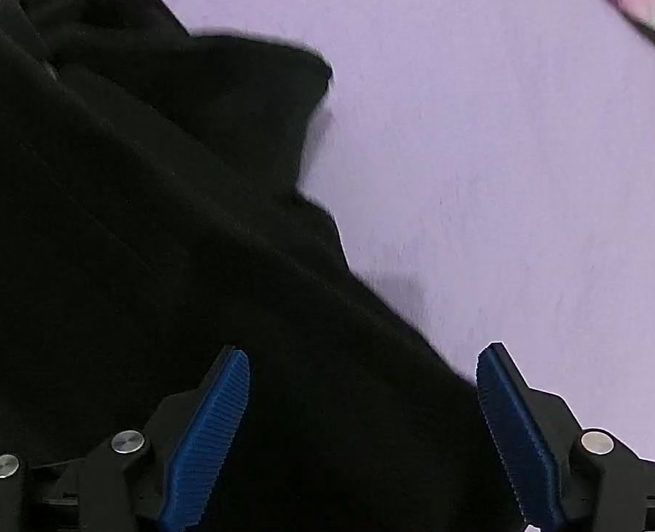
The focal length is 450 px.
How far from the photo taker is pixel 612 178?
12.26 inches

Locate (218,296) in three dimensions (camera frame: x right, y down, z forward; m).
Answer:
(-0.035, 0.010, 0.142)

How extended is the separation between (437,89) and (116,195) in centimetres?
22.5

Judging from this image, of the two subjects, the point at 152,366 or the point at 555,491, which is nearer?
the point at 555,491

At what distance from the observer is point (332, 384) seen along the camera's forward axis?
0.485 ft

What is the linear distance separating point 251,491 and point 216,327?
5.9 centimetres

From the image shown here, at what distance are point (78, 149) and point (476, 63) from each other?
27.8cm

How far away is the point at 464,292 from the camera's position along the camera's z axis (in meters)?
0.254

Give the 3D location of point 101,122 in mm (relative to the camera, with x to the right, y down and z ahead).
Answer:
(-76, -46, 131)

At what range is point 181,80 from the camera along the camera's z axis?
0.171m

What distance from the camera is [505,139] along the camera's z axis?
0.947 feet

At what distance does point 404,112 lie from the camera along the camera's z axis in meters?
0.269

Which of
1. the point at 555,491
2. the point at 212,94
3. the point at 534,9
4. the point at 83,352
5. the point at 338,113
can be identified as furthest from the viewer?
the point at 534,9

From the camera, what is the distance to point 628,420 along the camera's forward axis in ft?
0.875

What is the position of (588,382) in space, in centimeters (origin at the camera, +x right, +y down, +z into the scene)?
(17.8, 8.3, 26.7)

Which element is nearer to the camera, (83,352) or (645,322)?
(83,352)

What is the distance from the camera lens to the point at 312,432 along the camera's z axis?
5.69 inches

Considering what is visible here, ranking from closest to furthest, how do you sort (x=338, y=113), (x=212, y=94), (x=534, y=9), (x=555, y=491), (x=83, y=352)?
(x=555, y=491), (x=83, y=352), (x=212, y=94), (x=338, y=113), (x=534, y=9)

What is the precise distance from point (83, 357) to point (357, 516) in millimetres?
111

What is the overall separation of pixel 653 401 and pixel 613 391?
0.051 m

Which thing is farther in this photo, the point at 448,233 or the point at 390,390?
the point at 448,233

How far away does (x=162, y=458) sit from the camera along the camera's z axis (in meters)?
0.075

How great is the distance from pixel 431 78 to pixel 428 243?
118 mm
